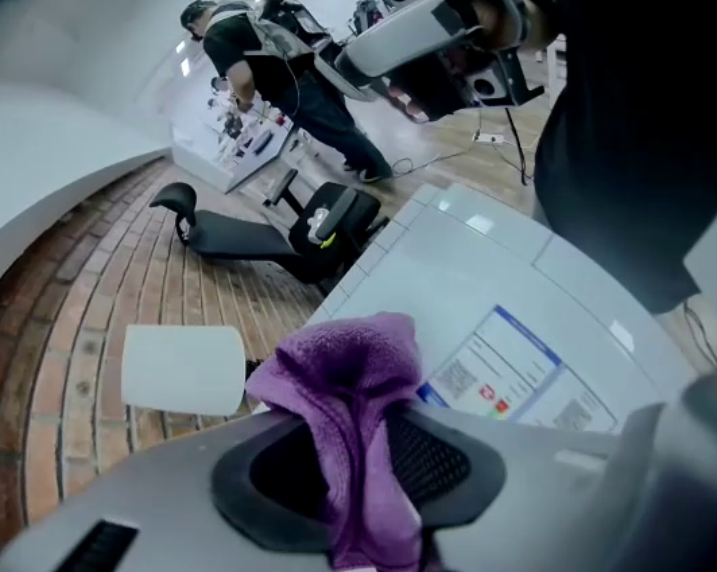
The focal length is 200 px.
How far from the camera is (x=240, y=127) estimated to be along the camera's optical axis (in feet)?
8.974

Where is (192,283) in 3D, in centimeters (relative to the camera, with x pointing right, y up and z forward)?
(-54.1, 1.6, 55.1)

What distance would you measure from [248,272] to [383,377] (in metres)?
0.973

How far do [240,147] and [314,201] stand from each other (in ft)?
8.837

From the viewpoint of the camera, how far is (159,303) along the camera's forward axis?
0.396 m

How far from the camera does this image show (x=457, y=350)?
104 millimetres

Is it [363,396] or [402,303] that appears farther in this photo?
[402,303]

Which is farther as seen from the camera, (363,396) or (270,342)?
(270,342)

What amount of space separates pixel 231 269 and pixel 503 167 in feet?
5.697

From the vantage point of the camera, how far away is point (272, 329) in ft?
2.232

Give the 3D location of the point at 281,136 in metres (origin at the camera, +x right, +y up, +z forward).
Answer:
(-0.543, 1.088, 1.242)

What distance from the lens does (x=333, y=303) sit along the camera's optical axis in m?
0.499

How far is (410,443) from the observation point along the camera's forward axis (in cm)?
6.8

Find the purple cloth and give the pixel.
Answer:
(340, 368)

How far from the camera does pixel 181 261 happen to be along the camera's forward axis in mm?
587

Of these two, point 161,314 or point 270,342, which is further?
point 270,342

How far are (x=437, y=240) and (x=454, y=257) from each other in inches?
0.71

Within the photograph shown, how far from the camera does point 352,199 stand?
0.785 meters
